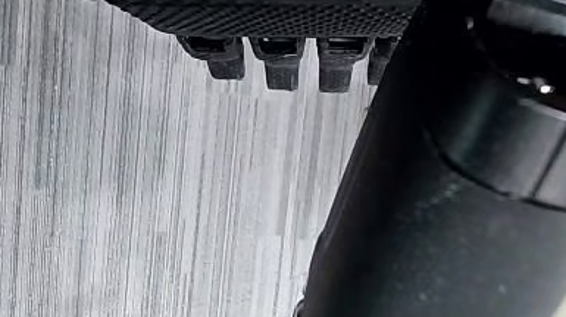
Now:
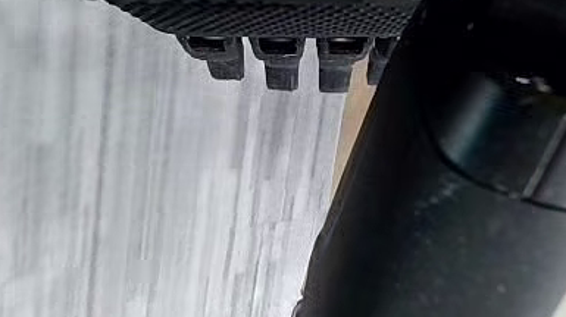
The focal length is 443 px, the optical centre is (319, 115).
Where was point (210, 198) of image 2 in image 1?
[257, 251]
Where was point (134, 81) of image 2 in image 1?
[212, 167]
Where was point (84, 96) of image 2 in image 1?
[182, 183]
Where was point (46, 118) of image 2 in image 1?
[159, 202]
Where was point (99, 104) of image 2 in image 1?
[190, 187]
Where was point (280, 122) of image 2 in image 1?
[306, 183]
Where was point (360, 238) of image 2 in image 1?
on the gripper
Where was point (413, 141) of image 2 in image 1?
on the gripper
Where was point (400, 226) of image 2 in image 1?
on the gripper
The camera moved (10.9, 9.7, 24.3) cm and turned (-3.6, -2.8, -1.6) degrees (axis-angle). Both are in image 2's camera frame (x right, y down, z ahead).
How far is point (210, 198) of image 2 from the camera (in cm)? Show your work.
Match in image 1: (257, 251)
Lens distortion: small
Without the rotation = (257, 251) rotated by (3.6, 2.8, 1.6) degrees = (277, 219)
Disparity in x = 277 - 210 = 67 px
Pixels from centre = 277 - 319 = -42 px
Depth = (focal length × move right - pixels from centre × move ahead) / disparity = (443 × 10.9 - (-42) × 24.3) / 67 = (4828.7 - (-1020.6)) / 67 = 5849.3 / 67 = 87.3 cm
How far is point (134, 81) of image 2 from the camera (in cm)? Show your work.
Match in image 1: (212, 167)
Lens distortion: small
Without the rotation = (212, 167) rotated by (3.6, 2.8, 1.6) degrees = (234, 136)
Disparity in x = 234 - 134 = 100 px
Pixels from centre = 234 - 319 = -85 px
Depth = (focal length × move right - pixels from centre × move ahead) / disparity = (443 × 10.9 - (-85) × 24.3) / 100 = (4828.7 - (-2065.5)) / 100 = 6894.2 / 100 = 68.9 cm
